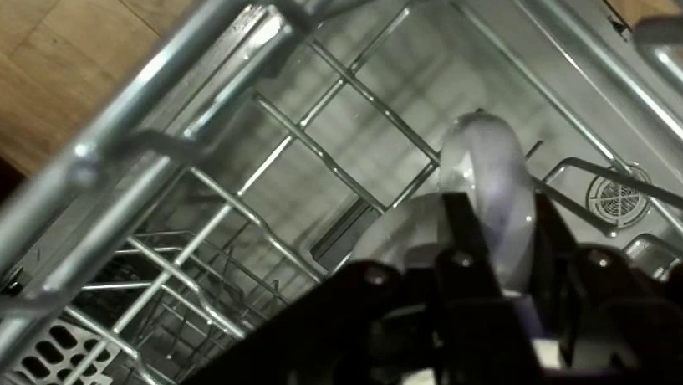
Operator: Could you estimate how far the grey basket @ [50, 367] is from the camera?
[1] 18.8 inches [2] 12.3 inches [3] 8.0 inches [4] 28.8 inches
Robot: 1
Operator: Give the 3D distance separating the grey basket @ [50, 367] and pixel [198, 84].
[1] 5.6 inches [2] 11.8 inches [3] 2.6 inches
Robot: 2
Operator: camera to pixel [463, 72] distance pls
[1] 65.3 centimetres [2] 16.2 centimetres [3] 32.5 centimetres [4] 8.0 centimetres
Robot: 1
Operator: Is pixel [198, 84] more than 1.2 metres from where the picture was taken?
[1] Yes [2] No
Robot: 2
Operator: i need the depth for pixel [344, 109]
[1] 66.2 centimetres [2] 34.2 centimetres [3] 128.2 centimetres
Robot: 1
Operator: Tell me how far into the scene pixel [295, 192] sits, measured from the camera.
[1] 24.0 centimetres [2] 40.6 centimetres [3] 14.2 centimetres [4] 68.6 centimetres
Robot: 4
